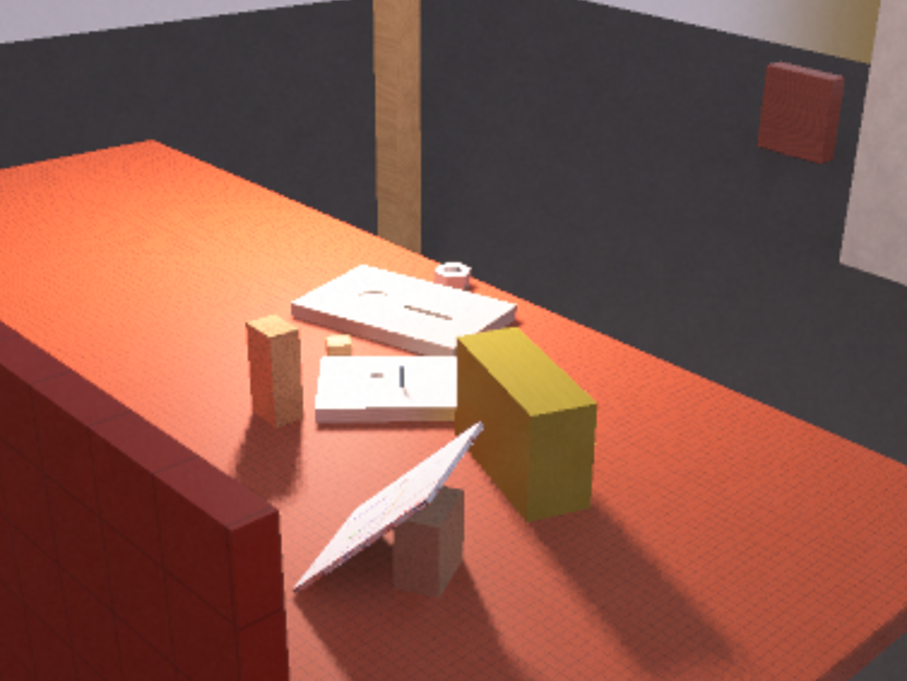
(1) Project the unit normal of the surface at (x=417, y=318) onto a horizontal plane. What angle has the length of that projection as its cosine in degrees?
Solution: 89 deg.
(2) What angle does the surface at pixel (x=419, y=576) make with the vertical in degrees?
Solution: 0 deg.
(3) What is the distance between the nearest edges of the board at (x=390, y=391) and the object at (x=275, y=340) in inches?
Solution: 0.5 inches.
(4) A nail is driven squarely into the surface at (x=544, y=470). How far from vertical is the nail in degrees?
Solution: 90 deg.
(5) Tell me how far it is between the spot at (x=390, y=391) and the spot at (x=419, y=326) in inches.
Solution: 6.0 inches.
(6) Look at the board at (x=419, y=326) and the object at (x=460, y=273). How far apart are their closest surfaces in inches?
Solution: 0.8 inches.
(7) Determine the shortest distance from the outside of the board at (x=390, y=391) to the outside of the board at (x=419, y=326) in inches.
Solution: 0.7 inches.
